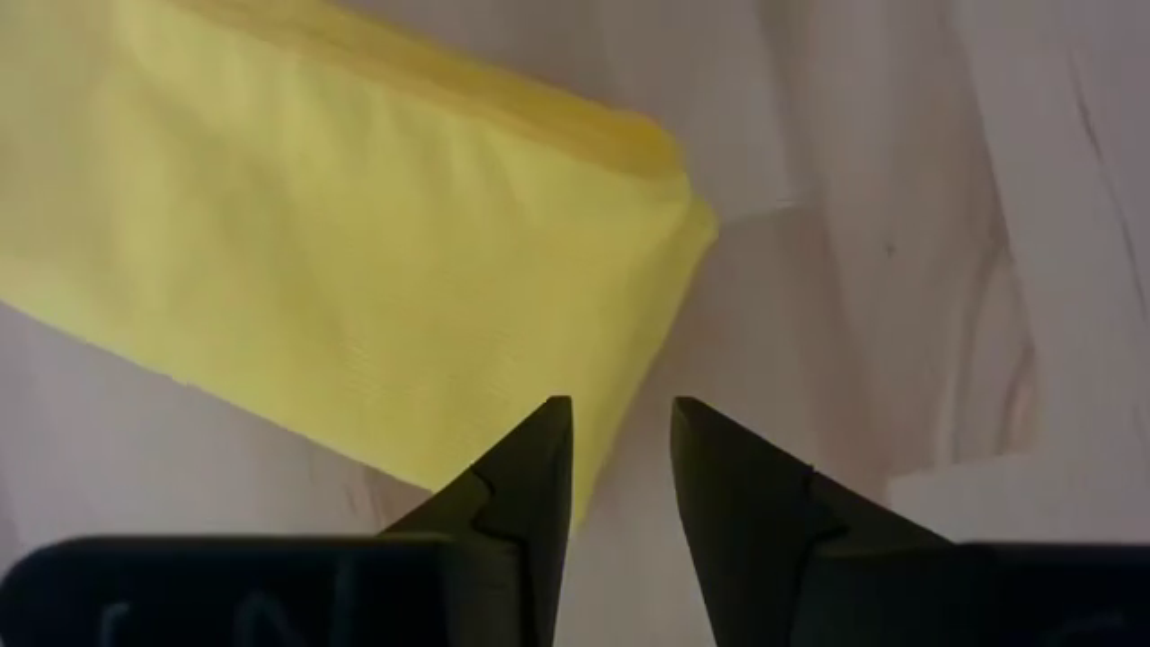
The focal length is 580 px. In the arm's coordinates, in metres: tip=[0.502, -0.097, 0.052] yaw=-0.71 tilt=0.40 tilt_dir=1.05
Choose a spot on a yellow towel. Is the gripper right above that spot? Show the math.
Yellow towel: at (362, 232)
Where the gripper would land: (632, 408)
Error right in the picture ≈ -0.065 m
Error up in the picture ≈ 0.043 m
Picture right, in the arm's axes = (cos(yaw), sin(yaw)) = (cos(-0.71), sin(-0.71)) = (0.758, -0.652)
Picture up, in the arm's axes = (-sin(yaw), cos(yaw)) = (0.652, 0.758)
Move = error right * picture right + error up * picture up = -0.065 * (0.758, -0.652) + 0.043 * (0.652, 0.758) = (-0.021, 0.075) m
New position = tip + move = (0.502, -0.097) + (-0.021, 0.075) = (0.481, -0.022) m
Length of the move = sqrt((-0.021)^2 + 0.075^2) = 0.078 m
Lined up (within 0.02 m)? 0.078 >= 0.02, so no
